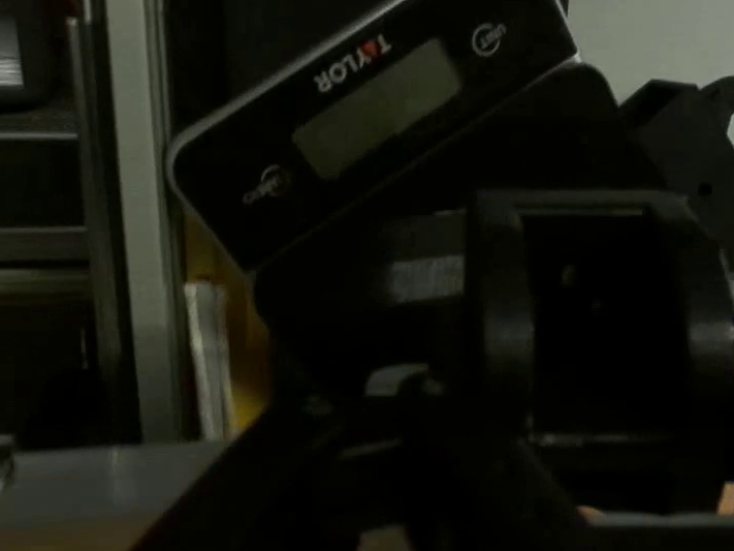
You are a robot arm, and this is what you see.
distance camera the black kitchen scale at [385, 95]
In centimetres, please. Just the number.

26

How far back from the lens is the spot at [690, 316] (centimetres)? Just the number.

13

Find which of the spot at [107, 350] and the spot at [634, 82] lies farther from the camera.

spot at [634, 82]

Farther one, the spot at [706, 128] or the spot at [487, 292]?

spot at [706, 128]

Using depth, how far is the spot at [149, 395] from the black kitchen scale at [385, 95] (centimetres)? Just the number.

13

depth of the spot at [0, 161]
In centimetres, please. Just the number.

79

What's the camera's distance to the spot at [149, 395] (centimetres)? Just the number.

26

